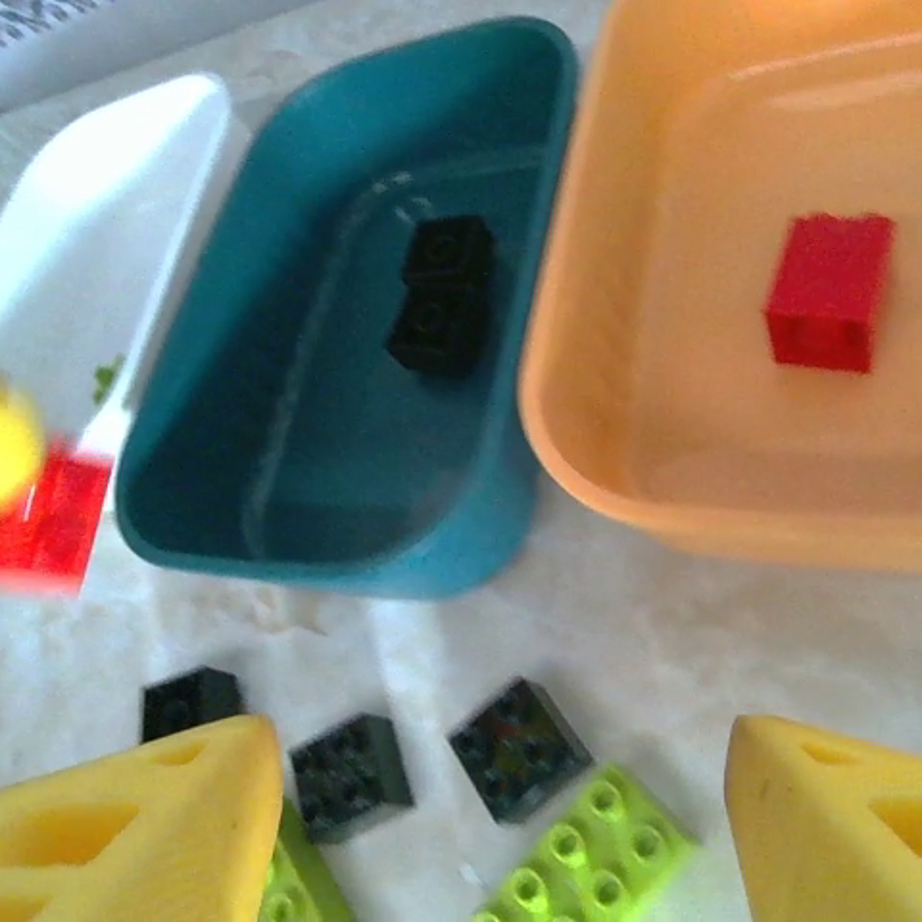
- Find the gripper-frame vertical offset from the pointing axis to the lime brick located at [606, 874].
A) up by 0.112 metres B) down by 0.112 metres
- B
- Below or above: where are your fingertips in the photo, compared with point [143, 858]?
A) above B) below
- A
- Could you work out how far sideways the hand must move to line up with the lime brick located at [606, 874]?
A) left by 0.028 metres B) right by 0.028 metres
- B
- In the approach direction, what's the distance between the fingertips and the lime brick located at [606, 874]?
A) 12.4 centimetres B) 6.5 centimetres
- B
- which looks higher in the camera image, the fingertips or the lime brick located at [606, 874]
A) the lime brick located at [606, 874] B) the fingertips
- B
